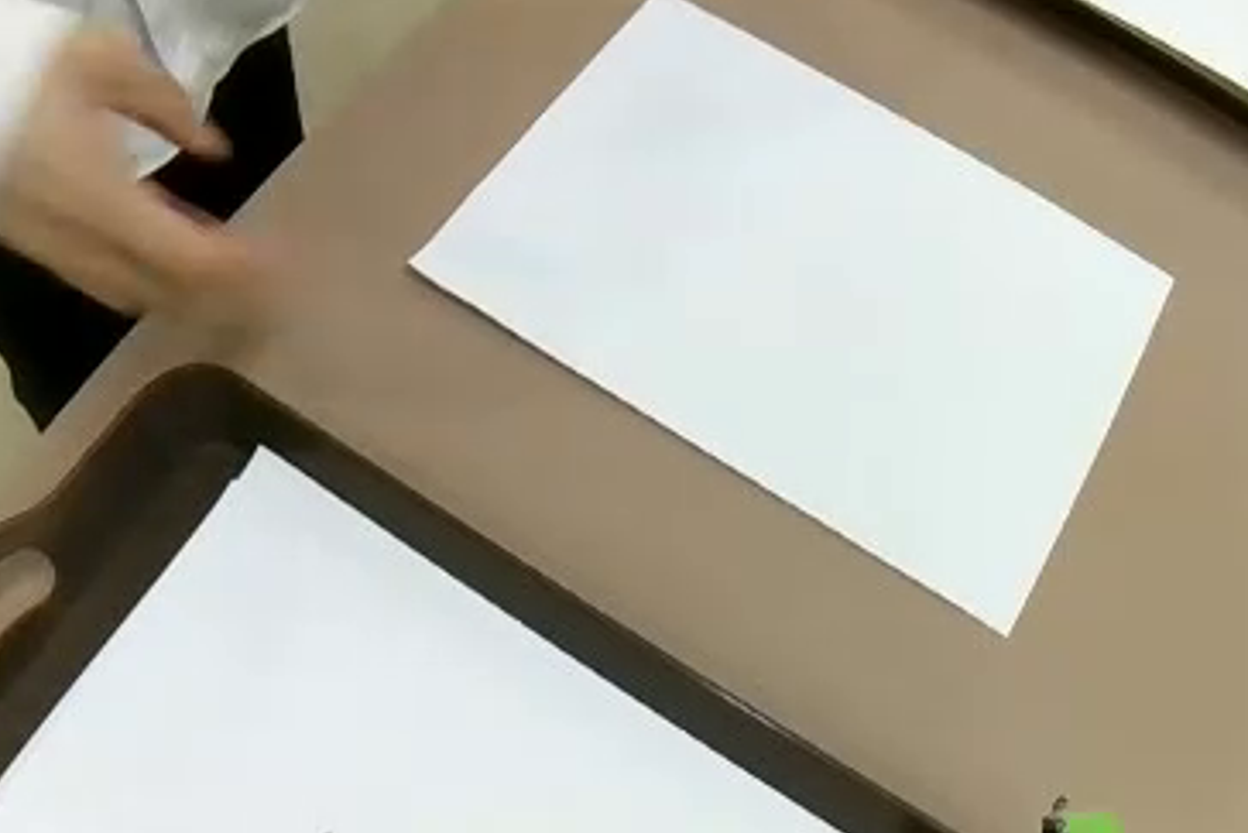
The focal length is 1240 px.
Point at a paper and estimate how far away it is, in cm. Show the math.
Position in the image: (879, 327)
Edges: (538, 123), (1093, 458)
Size in pixels = sqrt((1093 - 538)**2 + (458 - 123)**2) = 648 px
Actual size ~ 29.4 cm
Distance from the camera = focal length * actual size / size in pixels = 1240 * 29.4 / 648 = 56.3 cm
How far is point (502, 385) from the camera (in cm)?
50.7
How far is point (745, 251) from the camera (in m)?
0.543
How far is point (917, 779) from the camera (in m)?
0.458
